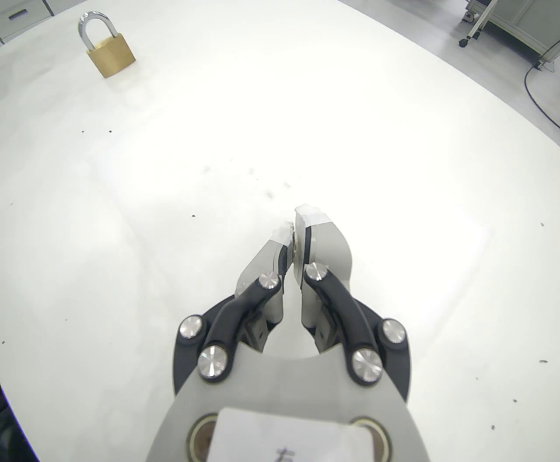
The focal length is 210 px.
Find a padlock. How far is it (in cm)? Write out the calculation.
Pixel: (109, 55)
Endpoints: (85, 13), (121, 70)
Apparent span = √((121 - 85)² + (70 - 13)²) = 67 px
Real span ≈ 6.5 cm
Depth = focal length × real span / apparent span = 210 × 6.5 / 67 = 20.4 cm
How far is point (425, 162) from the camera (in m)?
0.211
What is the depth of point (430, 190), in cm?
19.7
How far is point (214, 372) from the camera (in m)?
0.055
